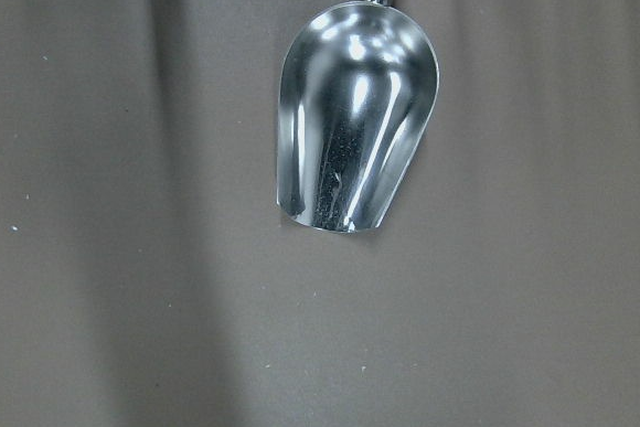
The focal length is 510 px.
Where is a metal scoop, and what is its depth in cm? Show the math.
Location: (353, 146)
Endpoints: (282, 74), (437, 91)
Size in pixels = √((437 - 282)² + (91 - 74)²) = 156 px
Real size ≈ 9.9 cm
Distance = focal length · real size / size in pixels = 510 · 9.9 / 156 = 32.4 cm
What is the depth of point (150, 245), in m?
0.35
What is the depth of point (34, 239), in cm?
35.3
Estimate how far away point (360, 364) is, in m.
0.36
